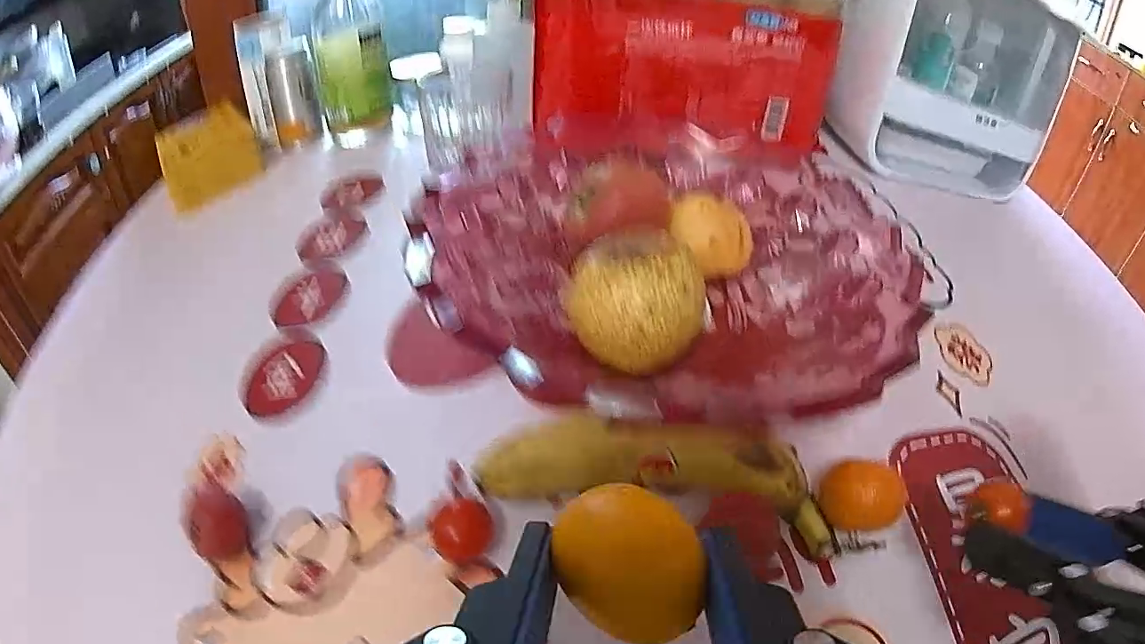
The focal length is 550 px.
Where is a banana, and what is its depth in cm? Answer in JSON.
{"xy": [571, 452], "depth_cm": 22.1}
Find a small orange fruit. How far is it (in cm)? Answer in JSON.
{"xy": [631, 560], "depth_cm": 10.4}
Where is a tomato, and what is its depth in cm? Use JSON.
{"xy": [996, 500], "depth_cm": 15.7}
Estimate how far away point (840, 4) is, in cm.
36.8
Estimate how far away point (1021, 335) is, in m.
0.354
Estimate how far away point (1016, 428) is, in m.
0.290
